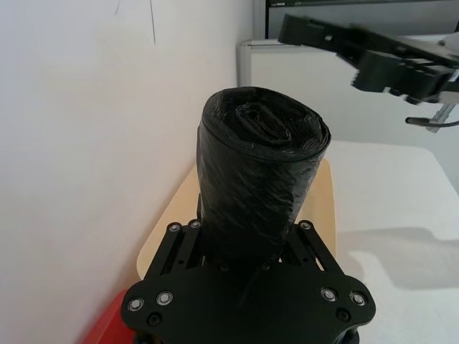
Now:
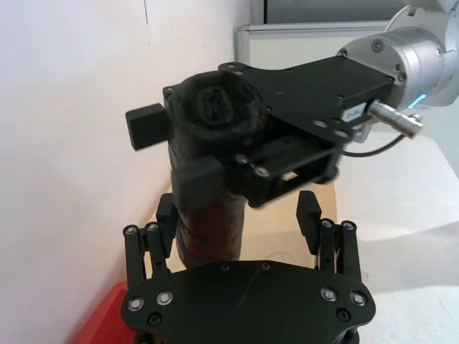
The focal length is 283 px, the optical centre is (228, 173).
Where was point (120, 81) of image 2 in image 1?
[130, 97]
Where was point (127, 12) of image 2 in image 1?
[138, 34]
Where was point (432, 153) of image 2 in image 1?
[428, 164]
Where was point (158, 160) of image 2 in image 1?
[164, 170]
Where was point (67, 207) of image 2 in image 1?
[79, 215]
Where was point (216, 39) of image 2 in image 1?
[220, 54]
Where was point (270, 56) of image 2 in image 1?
[271, 70]
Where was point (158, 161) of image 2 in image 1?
[163, 171]
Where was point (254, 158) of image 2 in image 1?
moved
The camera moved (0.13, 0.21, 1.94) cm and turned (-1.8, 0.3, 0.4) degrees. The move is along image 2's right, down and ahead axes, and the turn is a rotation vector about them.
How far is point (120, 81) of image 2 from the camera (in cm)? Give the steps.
Match in image 1: (130, 97)
Lens distortion: small
Without the rotation = (130, 97) rotated by (1.8, -0.3, -0.4) degrees = (127, 88)
Parallax in x = 127 - 120 = 7 px, too small to triangulate
Estimated depth ≈ 32.2 cm
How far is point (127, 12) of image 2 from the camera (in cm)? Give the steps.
Match in image 1: (138, 34)
Lens distortion: small
Without the rotation = (138, 34) rotated by (1.8, -0.3, -0.4) degrees = (134, 23)
Parallax in y = 23 - 12 = 11 px
Pixels from centre = 23 - 173 = -150 px
Depth = (focal length * move down - pixels from centre * move ahead) / parallax = (283 * 0.21 - (-150) * 1.94) / 11 = (59.43 - (-291)) / 11 = 350.43 / 11 = 31.9 cm
